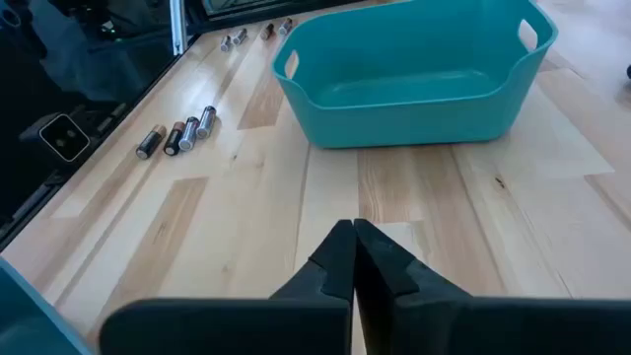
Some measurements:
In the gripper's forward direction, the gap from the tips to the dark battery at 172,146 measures 236 mm.
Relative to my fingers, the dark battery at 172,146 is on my left.
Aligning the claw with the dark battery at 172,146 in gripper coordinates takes 170 mm left and 29 mm down.
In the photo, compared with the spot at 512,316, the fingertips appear higher.
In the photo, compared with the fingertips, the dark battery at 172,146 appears higher.
